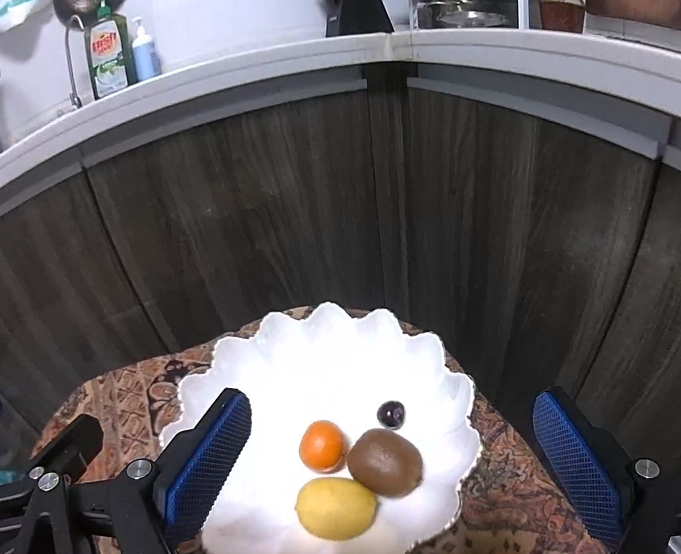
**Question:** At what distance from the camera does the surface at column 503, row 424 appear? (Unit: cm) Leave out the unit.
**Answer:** 32.1

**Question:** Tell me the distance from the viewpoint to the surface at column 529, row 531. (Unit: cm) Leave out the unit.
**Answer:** 22.7

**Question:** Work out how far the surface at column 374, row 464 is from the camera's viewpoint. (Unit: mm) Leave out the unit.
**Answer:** 268

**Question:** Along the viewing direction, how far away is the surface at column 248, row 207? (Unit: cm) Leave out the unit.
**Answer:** 50.2

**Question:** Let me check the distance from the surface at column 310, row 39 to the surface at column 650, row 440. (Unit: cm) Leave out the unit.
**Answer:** 110.0

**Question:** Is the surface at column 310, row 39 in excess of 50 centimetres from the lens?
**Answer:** yes

